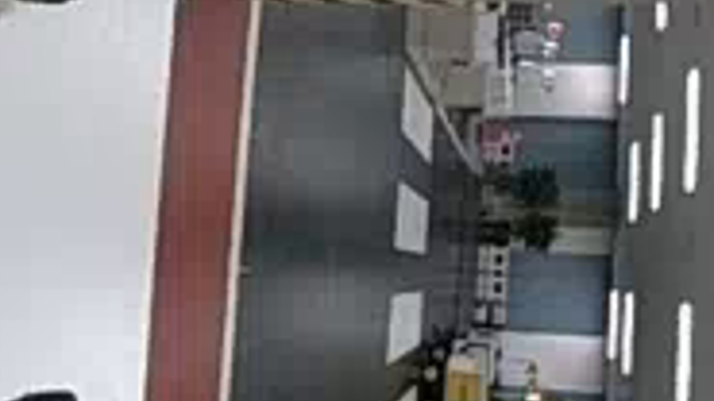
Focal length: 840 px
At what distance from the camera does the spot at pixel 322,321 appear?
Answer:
Estimated at 4.554 m.
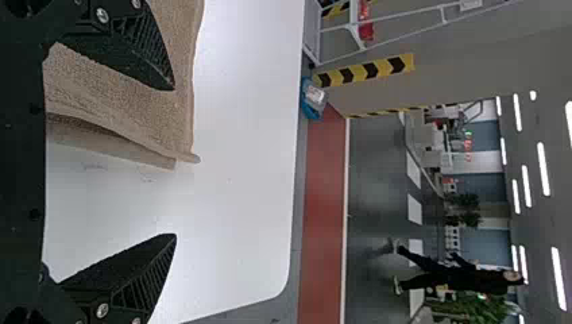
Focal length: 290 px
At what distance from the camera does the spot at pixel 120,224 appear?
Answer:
Estimated at 0.251 m.
